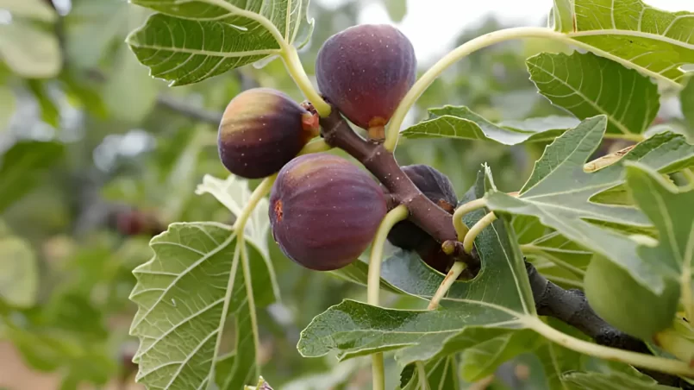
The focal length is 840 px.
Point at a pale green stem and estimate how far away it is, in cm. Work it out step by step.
Pixel: (456, 58)
Edges: (384, 144), (549, 28)
Span in pixels = sqrt((549 - 384)^2 + (144 - 28)^2) = 202 px
Physical span: about 8.4 cm
Distance from the camera = focal length * physical span / span in pixels = 840 * 8.4 / 202 = 34.9 cm
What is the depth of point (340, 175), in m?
0.33
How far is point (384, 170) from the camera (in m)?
0.35
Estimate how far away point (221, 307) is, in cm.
40.2
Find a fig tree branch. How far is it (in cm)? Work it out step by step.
Pixel: (395, 181)
Edges: (322, 117), (478, 264)
Span in pixels = sqrt((478 - 322)^2 + (264 - 117)^2) = 214 px
Physical span: about 8.7 cm
Distance from the camera = focal length * physical span / span in pixels = 840 * 8.7 / 214 = 34.1 cm
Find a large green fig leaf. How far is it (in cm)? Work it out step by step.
Pixel: (447, 326)
Edges: (300, 350), (528, 281)
Span in pixels = sqrt((528 - 300)^2 + (350 - 281)^2) = 238 px
Physical span: about 8.6 cm
Distance from the camera = focal length * physical span / span in pixels = 840 * 8.6 / 238 = 30.4 cm
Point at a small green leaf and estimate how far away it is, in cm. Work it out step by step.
Pixel: (481, 128)
Edges: (405, 129), (574, 124)
Span in pixels = sqrt((574 - 405)^2 + (129 - 124)^2) = 169 px
Physical span: about 7.4 cm
Distance from the camera = focal length * physical span / span in pixels = 840 * 7.4 / 169 = 36.8 cm
